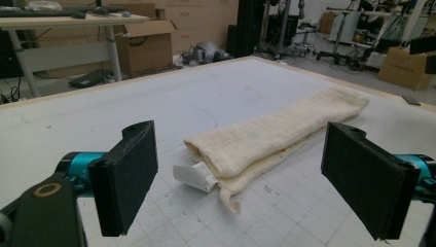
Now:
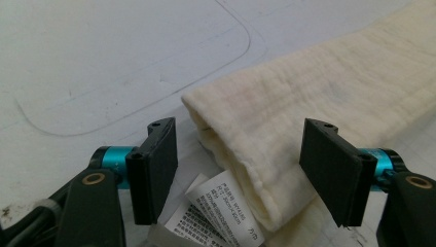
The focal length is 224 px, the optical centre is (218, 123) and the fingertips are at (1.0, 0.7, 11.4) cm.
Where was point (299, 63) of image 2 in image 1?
[237, 126]
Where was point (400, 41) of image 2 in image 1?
[287, 114]
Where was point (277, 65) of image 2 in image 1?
[227, 129]
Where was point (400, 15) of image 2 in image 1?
[291, 106]
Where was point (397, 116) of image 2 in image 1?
[279, 139]
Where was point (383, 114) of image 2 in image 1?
[272, 139]
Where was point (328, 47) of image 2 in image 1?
[252, 120]
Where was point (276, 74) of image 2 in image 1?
[224, 130]
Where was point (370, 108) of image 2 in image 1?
[268, 138]
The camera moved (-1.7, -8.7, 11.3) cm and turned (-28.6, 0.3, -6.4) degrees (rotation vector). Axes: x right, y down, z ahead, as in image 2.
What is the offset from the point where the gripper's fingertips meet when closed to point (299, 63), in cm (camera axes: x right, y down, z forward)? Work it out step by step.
Same point in image 1: (237, 126)
Lens distortion: small
Corrected for the turn = (237, 126) rotated by (28.6, -0.3, 6.4) degrees = (245, 8)
Disparity in y = 8 - 63 = -55 px
Pixels from centre = 8 - 123 = -115 px
Depth = (focal length * move down - pixels from centre * move ahead) / disparity = (224 * (-8.7) - (-115) * 11.3) / (-55) = (-1948.8 - (-1299.5)) / (-55) = -649.3 / (-55) = 11.8 cm
Right of the camera = (x - centre x) * depth / focal length = (299 - 218) * 11.8 / 224 = 4.3 cm
Down from the camera = (y - centre y) * depth / focal length = (63 - 123) * 11.8 / 224 = -3.2 cm
Offset = (right, down, depth) - fingertips = (4.3, -3.2, 11.8) - (1.0, 0.7, 11.4) = (3.3, -3.9, 0.4) cm
Between the fingers? no
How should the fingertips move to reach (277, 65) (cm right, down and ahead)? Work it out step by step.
Same point in image 1: (227, 129)
Lens distortion: small
Corrected for the turn = (227, 129) rotated by (28.6, -0.3, 6.4) degrees = (233, 10)
Disparity in y = 10 - 65 = -55 px
Pixels from centre = 10 - 123 = -113 px
Depth = (focal length * move down - pixels from centre * move ahead) / disparity = (224 * (-8.7) - (-113) * 11.3) / (-55) = (-1948.8 - (-1276.9)) / (-55) = -671.9 / (-55) = 12.2 cm
Right of the camera = (x - centre x) * depth / focal length = (277 - 218) * 12.2 / 224 = 3.2 cm
Down from the camera = (y - centre y) * depth / focal length = (65 - 123) * 12.2 / 224 = -3.2 cm
Offset = (right, down, depth) - fingertips = (3.2, -3.2, 12.2) - (1.0, 0.7, 11.4) = (2.2, -3.9, 0.8) cm
Between the fingers? no
